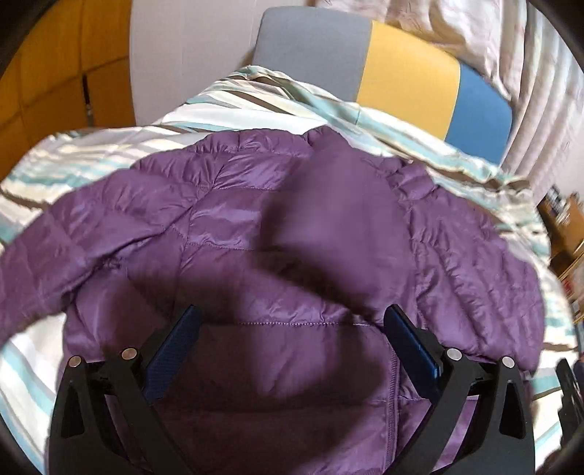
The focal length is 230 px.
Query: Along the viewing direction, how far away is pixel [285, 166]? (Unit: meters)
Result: 0.208 meters
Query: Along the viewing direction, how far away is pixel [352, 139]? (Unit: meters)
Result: 0.384 meters
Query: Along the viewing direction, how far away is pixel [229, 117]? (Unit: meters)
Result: 0.361 meters
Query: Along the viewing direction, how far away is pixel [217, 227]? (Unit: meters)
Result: 0.153 meters
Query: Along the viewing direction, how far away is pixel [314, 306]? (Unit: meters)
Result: 0.137 meters
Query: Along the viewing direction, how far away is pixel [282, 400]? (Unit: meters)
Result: 0.096 meters
